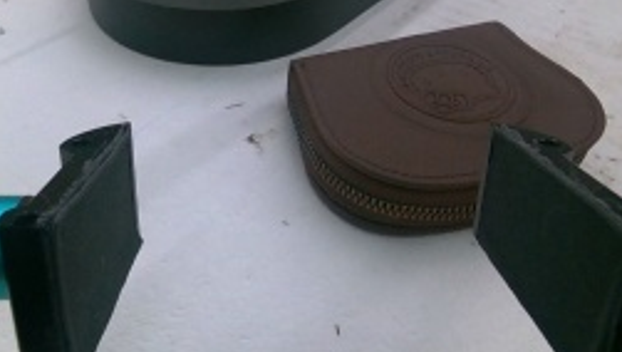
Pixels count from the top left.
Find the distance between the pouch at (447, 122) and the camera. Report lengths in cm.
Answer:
19.0cm
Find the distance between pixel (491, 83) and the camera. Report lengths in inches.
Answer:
8.2in
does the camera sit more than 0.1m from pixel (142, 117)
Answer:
yes
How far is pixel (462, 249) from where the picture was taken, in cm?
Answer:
18.9cm
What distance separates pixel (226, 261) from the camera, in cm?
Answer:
17.7cm
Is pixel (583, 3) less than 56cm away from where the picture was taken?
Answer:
yes
